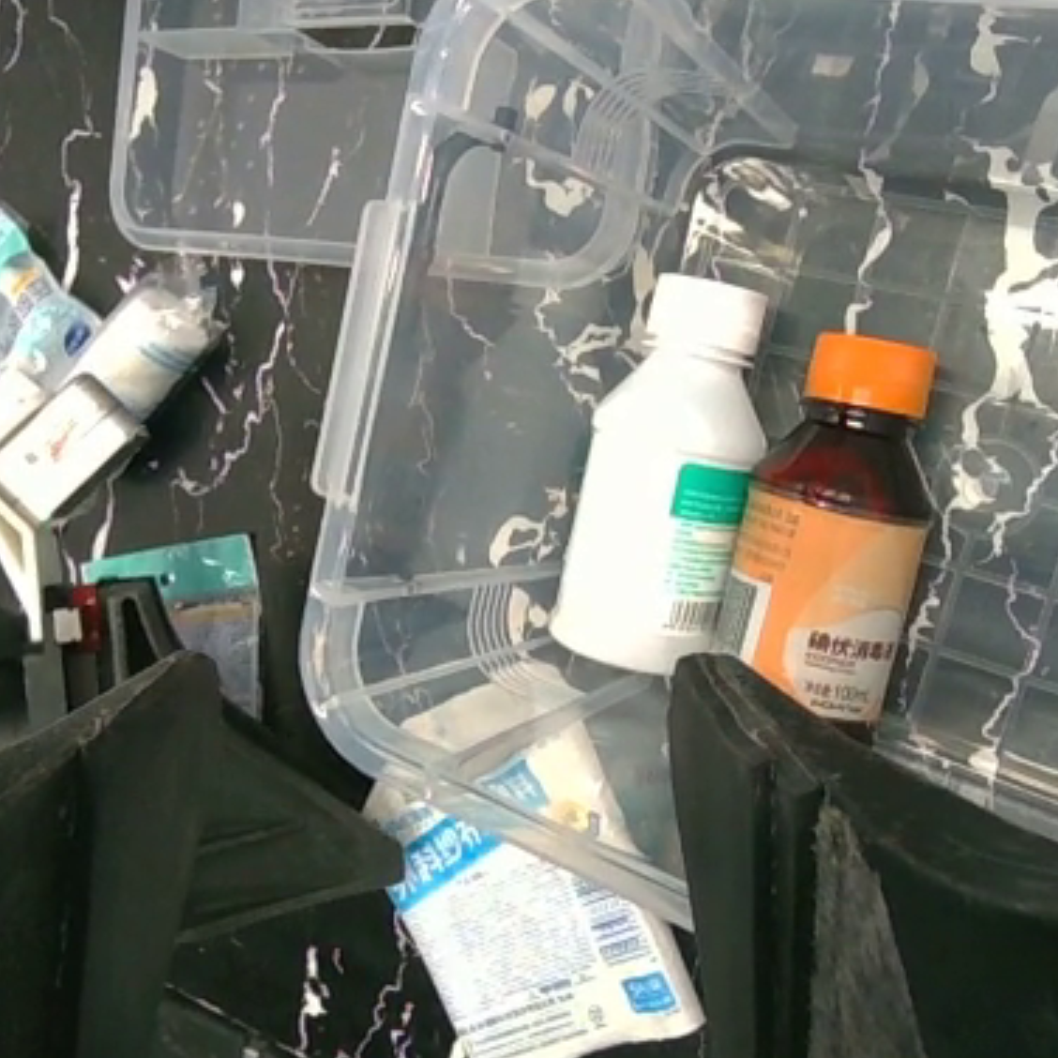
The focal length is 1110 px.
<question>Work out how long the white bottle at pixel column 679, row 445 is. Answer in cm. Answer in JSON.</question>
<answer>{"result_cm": 9.8}</answer>
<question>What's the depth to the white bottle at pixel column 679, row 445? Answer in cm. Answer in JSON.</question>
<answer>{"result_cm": 27.2}</answer>
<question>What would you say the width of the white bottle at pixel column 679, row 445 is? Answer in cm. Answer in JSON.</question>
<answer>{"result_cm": 4.0}</answer>
